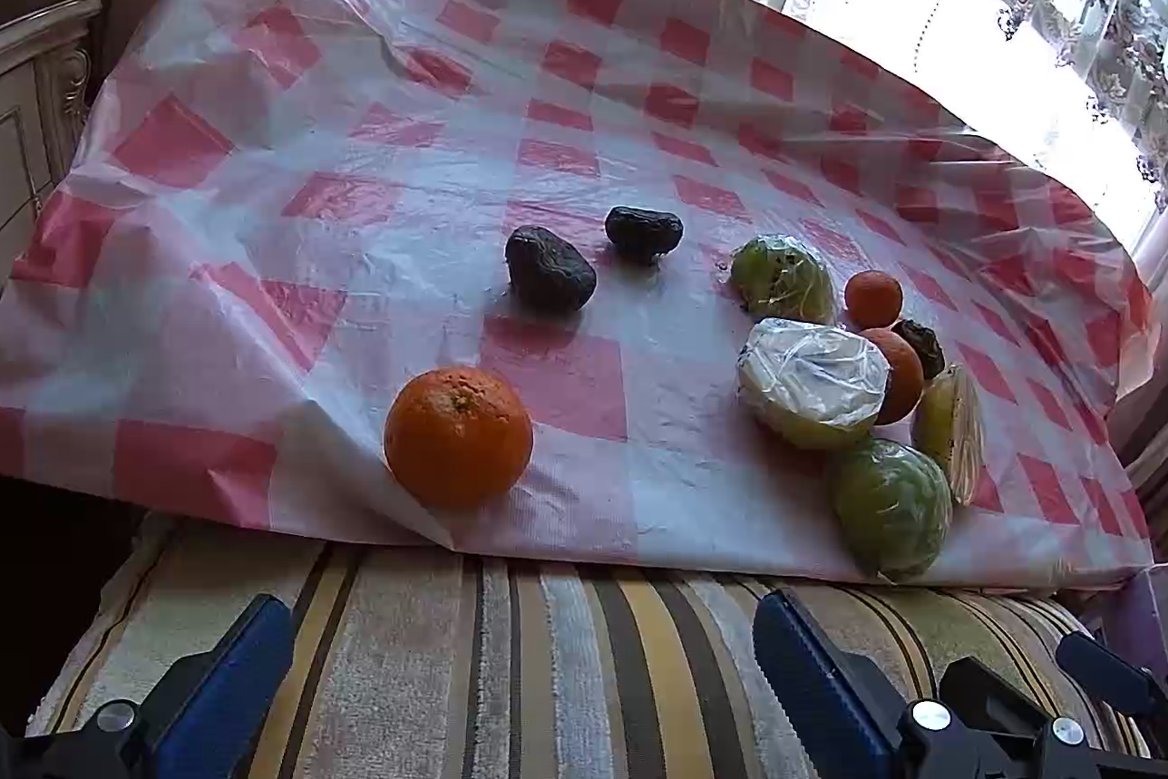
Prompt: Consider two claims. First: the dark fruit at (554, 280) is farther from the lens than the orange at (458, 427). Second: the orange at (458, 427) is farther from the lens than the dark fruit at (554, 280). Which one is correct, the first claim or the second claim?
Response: the first claim

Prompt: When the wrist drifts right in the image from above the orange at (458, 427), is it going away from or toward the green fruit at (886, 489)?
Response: toward

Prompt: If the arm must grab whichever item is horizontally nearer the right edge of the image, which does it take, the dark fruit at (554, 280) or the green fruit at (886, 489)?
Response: the green fruit

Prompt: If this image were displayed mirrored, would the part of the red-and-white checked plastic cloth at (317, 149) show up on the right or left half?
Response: right

